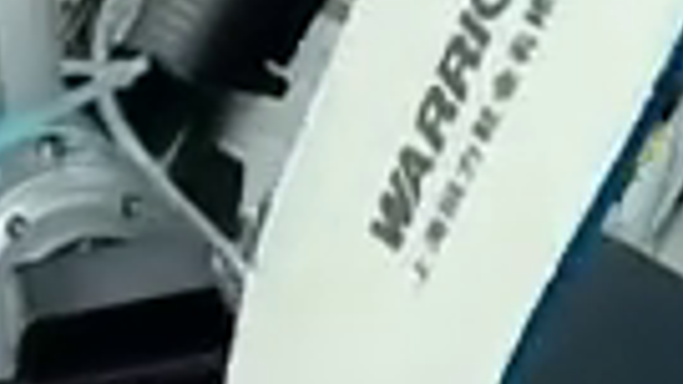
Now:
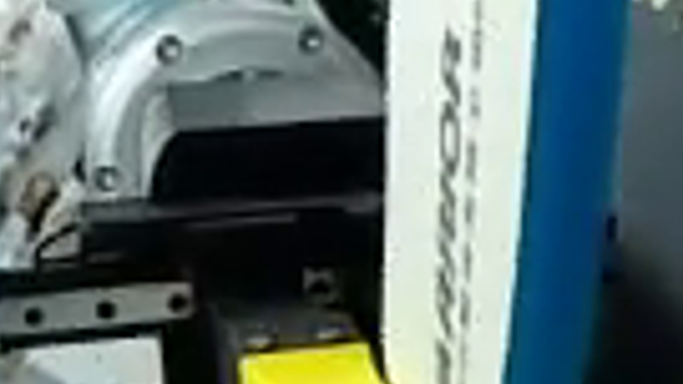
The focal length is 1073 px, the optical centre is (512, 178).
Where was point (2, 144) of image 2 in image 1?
out of view
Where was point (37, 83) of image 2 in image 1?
out of view
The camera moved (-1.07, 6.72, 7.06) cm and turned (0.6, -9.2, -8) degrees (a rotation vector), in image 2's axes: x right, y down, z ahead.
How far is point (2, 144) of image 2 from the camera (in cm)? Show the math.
Same point in image 1: out of view, so can't triangulate
Depth by eye ≈ 470.0 cm
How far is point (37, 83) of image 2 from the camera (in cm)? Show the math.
Same point in image 1: out of view, so can't triangulate
Depth by eye ≈ 470.4 cm
